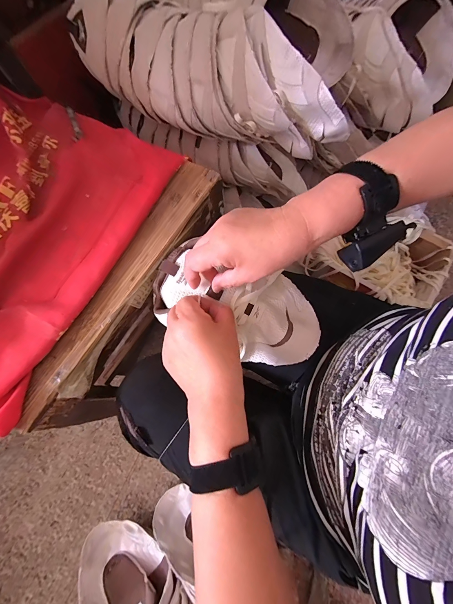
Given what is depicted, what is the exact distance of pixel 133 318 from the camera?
15.66 inches

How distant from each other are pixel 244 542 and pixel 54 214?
0.450 m

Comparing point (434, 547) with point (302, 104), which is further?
point (302, 104)

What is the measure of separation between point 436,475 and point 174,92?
0.548m

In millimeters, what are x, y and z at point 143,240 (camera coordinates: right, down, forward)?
(-118, -86, 375)

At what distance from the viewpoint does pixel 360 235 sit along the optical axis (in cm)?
27.7

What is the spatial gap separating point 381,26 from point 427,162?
0.521 meters

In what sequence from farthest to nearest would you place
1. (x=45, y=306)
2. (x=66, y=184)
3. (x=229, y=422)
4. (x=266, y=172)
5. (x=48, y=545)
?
(x=48, y=545) > (x=266, y=172) > (x=66, y=184) > (x=45, y=306) > (x=229, y=422)

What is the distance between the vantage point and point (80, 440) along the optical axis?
28.49 inches

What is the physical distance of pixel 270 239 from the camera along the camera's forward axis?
24.8 centimetres

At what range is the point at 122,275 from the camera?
362 mm

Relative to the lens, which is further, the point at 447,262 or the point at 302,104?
the point at 447,262

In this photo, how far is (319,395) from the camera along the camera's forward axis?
323 mm

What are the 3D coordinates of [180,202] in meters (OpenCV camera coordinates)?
(-0.069, -0.148, 0.394)

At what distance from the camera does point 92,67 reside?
1.453 ft

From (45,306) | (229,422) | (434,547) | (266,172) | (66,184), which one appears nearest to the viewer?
(434,547)

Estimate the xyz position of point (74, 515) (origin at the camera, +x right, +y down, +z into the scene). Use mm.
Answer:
(-386, 541, 670)

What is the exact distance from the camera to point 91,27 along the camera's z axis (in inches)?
15.58

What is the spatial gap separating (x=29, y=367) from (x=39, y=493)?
0.621 m

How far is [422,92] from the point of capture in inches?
22.00

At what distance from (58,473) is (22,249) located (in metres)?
0.649

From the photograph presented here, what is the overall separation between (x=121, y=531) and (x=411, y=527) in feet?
2.270

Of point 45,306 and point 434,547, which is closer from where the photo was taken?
point 434,547
